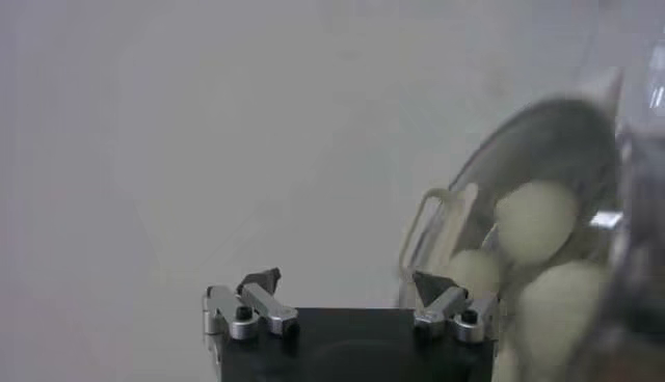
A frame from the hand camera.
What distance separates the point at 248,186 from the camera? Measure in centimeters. about 61.7 centimeters
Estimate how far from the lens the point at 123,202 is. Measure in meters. about 0.596 meters
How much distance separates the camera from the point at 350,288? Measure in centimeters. about 61.5 centimeters
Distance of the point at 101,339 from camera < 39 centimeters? no
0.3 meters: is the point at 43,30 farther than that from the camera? yes
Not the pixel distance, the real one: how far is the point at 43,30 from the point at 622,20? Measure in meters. about 1.110 meters
